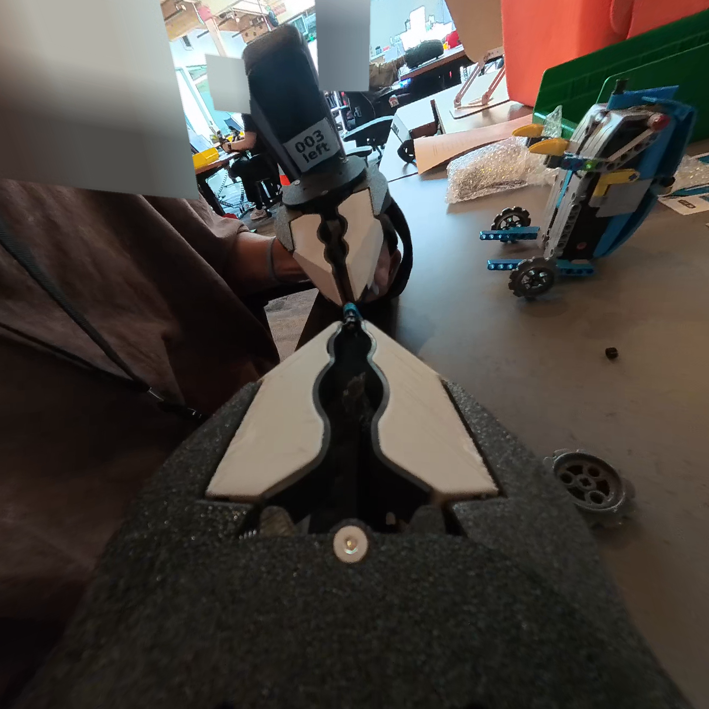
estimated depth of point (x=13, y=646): 161 millimeters.
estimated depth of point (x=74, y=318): 214 millimeters.
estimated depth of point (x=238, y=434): 77 millimeters.
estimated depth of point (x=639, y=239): 286 millimeters.
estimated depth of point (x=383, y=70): 2359 millimeters.
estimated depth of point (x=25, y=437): 180 millimeters.
